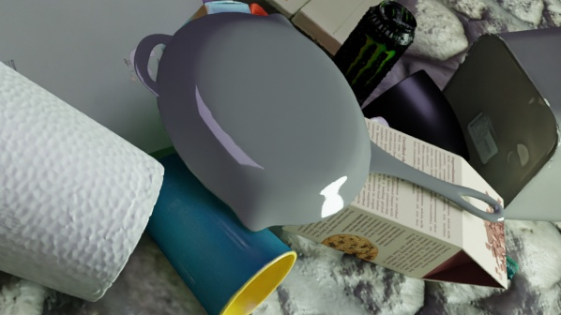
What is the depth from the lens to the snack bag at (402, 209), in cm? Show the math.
Opposite edges: (284, 228), (508, 286)
Real span across the line of sight ≈ 20.6 cm
Span in the image = √((508 - 284)² + (286 - 228)²) = 231 px
Focal length ≈ 860 px
Distance from the camera = focal length × real span / span in the image = 860 × 20.6 / 231 = 76.7 cm
